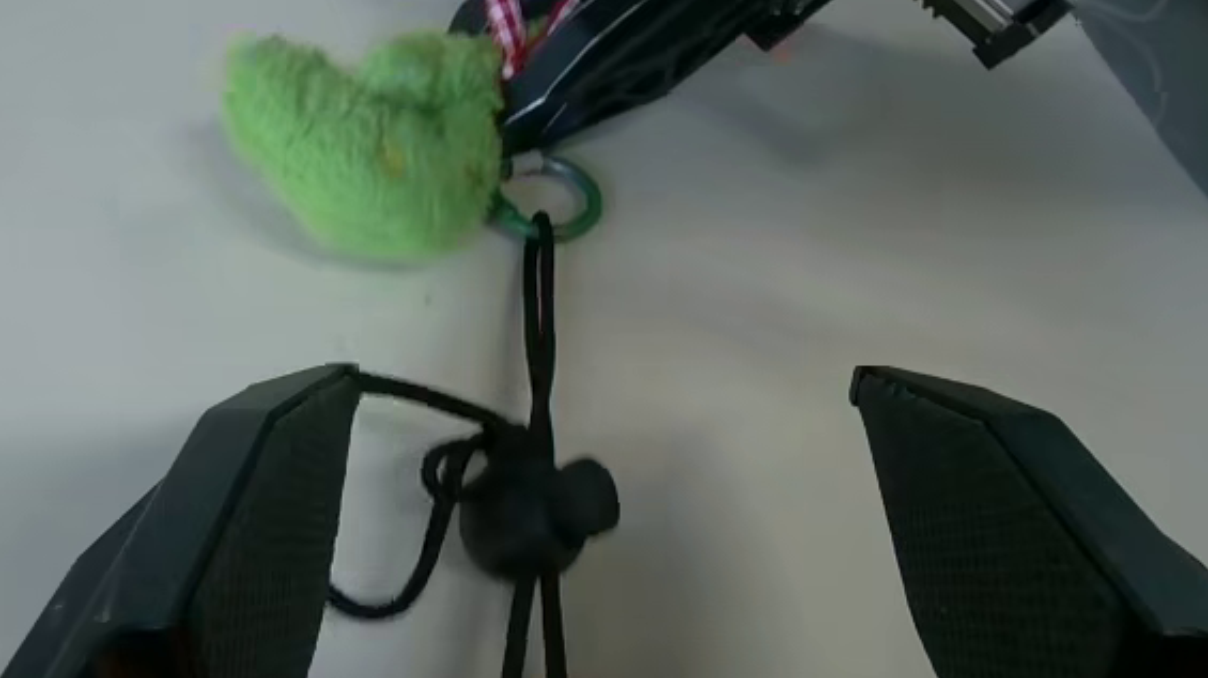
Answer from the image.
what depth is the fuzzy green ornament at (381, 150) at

13.4 cm.

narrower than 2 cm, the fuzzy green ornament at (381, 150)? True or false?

False.

